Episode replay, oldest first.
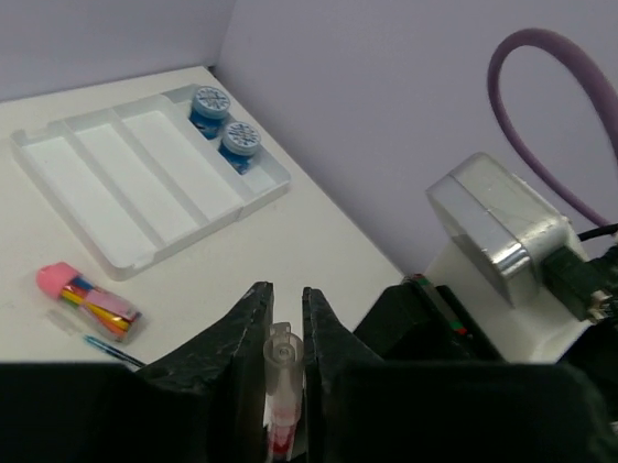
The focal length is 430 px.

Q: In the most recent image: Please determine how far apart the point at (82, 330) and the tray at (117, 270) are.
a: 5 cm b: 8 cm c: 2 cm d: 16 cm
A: b
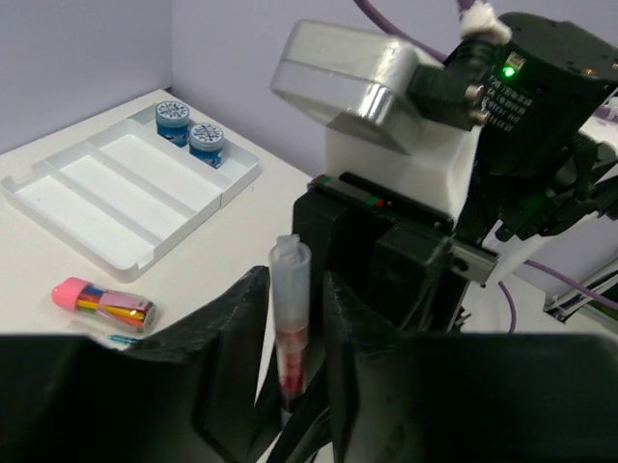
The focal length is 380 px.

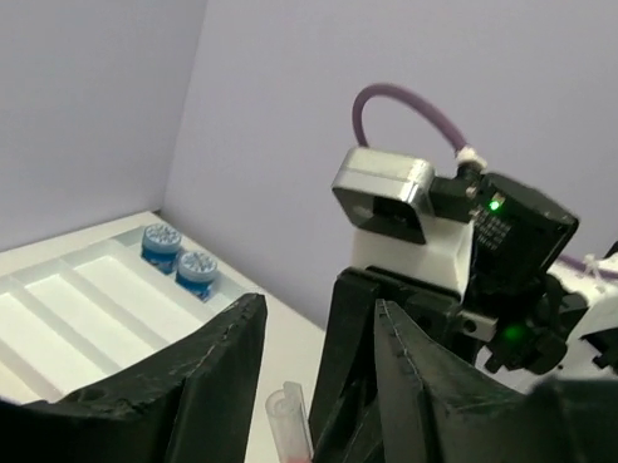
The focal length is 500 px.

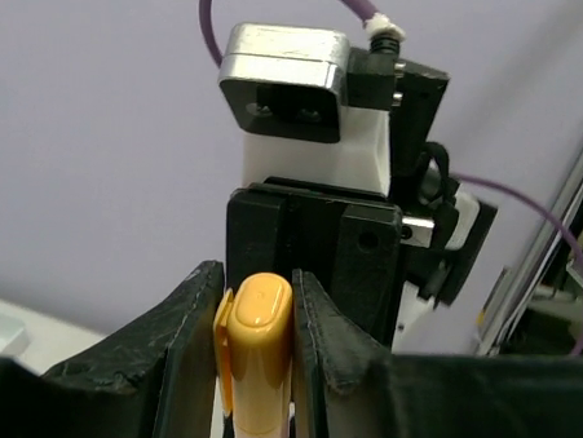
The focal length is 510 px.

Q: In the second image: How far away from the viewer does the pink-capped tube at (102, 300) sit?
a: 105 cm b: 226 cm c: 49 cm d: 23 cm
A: c
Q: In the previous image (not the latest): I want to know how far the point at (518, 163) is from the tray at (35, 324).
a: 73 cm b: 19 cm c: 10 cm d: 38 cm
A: a
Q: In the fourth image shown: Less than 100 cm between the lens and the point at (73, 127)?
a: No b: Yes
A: b
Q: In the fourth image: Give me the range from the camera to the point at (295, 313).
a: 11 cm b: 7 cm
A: a
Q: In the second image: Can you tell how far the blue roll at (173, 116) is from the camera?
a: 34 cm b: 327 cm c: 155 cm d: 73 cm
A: d
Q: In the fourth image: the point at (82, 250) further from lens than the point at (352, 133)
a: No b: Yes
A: b
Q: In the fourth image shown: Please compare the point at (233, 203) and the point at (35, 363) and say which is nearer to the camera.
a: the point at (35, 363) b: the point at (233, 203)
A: b
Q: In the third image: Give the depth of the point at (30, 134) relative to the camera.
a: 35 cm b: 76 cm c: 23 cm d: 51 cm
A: b
